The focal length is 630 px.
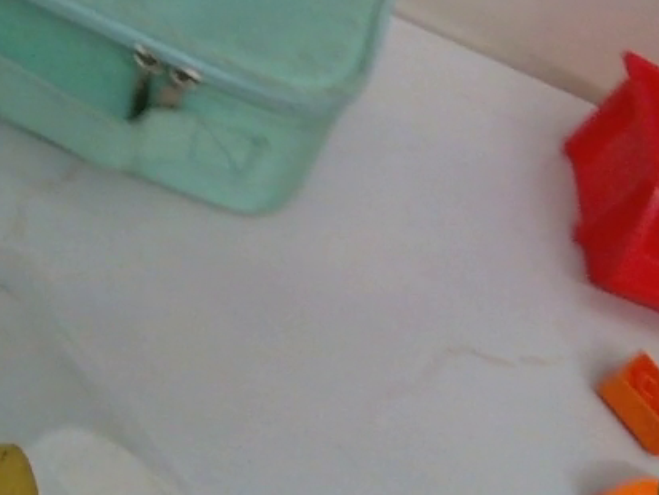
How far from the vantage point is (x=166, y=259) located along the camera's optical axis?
0.299 m

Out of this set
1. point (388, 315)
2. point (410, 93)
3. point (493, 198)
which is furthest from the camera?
point (410, 93)

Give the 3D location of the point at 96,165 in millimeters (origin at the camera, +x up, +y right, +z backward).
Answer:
(41, -116, -313)

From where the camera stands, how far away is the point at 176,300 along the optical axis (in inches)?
11.34

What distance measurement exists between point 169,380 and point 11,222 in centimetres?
10.1

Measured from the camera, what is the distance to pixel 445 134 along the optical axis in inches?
17.23

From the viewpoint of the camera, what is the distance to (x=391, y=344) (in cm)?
32.1

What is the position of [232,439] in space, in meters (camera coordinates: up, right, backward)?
(-0.080, -0.040, -0.262)

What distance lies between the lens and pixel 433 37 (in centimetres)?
50.3

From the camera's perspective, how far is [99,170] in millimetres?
312

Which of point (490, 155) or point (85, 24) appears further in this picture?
point (490, 155)

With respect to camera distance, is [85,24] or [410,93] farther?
[410,93]

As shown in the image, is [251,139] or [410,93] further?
[410,93]

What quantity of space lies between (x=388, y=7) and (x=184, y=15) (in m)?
0.117

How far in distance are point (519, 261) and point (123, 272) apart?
0.783 feet

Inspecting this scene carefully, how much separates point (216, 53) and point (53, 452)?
0.552 ft

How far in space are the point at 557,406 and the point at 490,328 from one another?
2.14 inches

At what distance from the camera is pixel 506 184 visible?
17.06 inches

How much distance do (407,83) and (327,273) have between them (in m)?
0.191

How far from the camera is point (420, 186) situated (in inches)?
15.66

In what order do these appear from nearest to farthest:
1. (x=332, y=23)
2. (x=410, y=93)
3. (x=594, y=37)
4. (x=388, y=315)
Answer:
(x=332, y=23), (x=388, y=315), (x=410, y=93), (x=594, y=37)

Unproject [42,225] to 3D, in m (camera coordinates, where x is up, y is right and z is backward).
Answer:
(0.010, -0.130, -0.283)

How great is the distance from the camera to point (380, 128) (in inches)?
16.34
